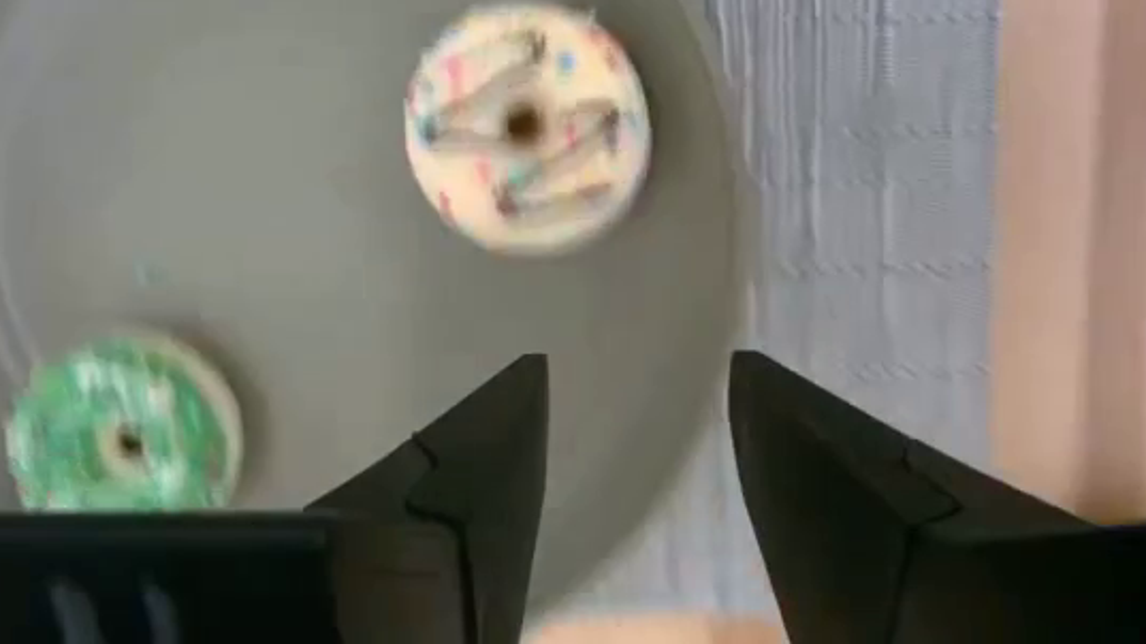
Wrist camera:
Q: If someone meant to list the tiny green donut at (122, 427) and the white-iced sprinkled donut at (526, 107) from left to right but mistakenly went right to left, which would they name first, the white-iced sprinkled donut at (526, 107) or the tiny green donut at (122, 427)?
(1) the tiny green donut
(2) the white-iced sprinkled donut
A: 2
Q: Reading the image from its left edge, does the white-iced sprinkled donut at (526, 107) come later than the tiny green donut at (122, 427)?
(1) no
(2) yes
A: 2
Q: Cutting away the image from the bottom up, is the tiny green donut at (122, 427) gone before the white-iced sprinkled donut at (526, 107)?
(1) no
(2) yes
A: 2
